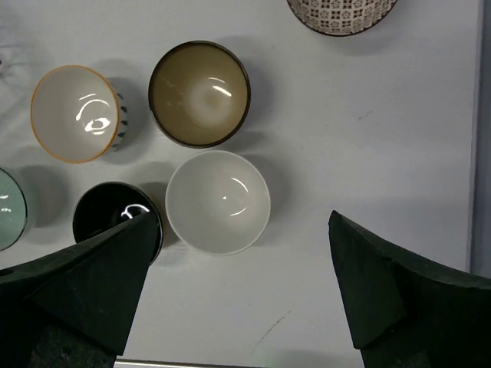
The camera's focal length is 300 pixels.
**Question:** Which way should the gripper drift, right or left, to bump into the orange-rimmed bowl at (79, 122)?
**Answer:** Left.

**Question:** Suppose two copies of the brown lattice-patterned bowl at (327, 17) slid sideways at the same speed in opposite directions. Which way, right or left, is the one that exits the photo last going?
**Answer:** Left.

